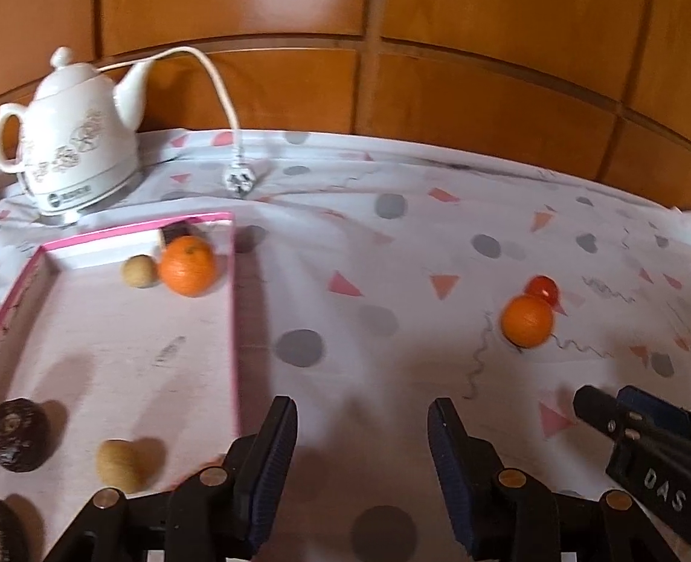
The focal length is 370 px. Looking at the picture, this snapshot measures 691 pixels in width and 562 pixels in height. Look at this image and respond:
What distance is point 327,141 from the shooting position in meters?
0.431

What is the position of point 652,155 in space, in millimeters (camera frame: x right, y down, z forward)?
(495, -219, 427)

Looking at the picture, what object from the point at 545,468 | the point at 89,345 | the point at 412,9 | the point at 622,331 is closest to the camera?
the point at 545,468

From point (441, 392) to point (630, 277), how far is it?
0.300 meters

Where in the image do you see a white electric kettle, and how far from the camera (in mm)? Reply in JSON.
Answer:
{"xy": [77, 147], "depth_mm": 289}

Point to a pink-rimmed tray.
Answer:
(234, 310)

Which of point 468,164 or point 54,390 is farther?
point 468,164

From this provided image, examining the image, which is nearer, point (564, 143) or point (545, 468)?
point (545, 468)

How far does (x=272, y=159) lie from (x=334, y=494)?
38.8cm

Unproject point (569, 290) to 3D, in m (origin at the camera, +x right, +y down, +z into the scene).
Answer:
(0.206, 0.006, 0.298)

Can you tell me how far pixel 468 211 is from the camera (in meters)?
0.344

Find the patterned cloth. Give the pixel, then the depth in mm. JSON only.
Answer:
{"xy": [394, 261], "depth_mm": 296}

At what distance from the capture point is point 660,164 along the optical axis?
434 mm

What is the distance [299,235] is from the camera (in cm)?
29.8

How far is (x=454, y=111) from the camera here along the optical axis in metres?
0.437

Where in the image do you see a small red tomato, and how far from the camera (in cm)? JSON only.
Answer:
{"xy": [542, 287], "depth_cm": 26.6}

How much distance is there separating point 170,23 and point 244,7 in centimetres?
10.2

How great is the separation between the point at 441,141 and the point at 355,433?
41.0 centimetres

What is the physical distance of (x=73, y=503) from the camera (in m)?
0.122

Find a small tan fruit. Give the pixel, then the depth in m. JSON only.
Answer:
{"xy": [139, 271], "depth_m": 0.234}

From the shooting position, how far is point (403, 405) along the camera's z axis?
19.3cm

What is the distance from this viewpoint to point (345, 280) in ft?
0.884
